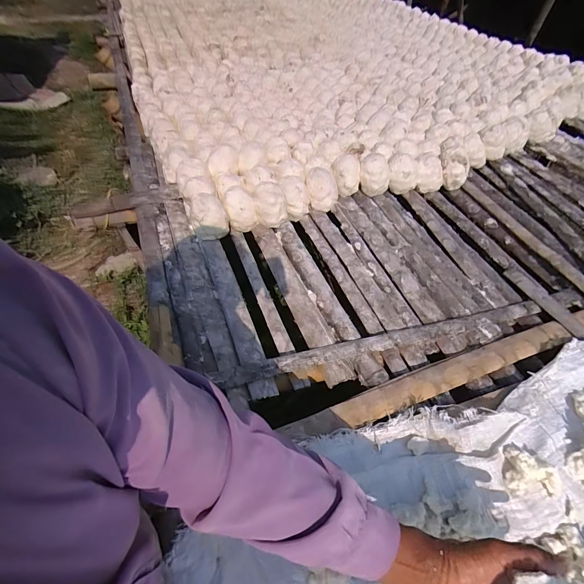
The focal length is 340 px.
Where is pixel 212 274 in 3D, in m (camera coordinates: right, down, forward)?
(-0.174, -0.039, 0.754)

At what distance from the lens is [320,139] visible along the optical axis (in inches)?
39.28

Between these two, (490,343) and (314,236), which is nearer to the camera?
(490,343)

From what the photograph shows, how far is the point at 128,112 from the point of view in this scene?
1219 mm

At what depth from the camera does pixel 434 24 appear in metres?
1.844

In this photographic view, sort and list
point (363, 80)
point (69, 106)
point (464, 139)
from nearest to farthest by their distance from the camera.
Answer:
point (464, 139) → point (363, 80) → point (69, 106)

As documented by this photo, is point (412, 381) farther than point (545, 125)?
No

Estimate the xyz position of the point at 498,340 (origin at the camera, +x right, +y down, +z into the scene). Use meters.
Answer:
(0.405, 0.094, 0.671)

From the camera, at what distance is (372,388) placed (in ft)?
2.008

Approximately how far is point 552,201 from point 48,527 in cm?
121.4

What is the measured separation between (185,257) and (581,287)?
871 mm

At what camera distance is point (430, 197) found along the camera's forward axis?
0.996 m

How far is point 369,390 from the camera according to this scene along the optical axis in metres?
0.604

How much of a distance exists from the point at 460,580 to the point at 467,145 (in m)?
1.066

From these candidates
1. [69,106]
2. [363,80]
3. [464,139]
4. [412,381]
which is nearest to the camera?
[412,381]

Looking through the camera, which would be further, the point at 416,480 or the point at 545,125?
the point at 545,125

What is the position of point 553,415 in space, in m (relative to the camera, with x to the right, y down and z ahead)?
(0.433, 0.204, 0.567)

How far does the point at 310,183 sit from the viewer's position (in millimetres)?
894

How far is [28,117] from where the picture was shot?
2.136 meters

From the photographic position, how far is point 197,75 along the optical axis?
137.9cm

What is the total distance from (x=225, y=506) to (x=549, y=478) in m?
0.473

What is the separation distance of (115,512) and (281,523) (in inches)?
6.56

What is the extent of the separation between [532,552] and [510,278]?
0.593m
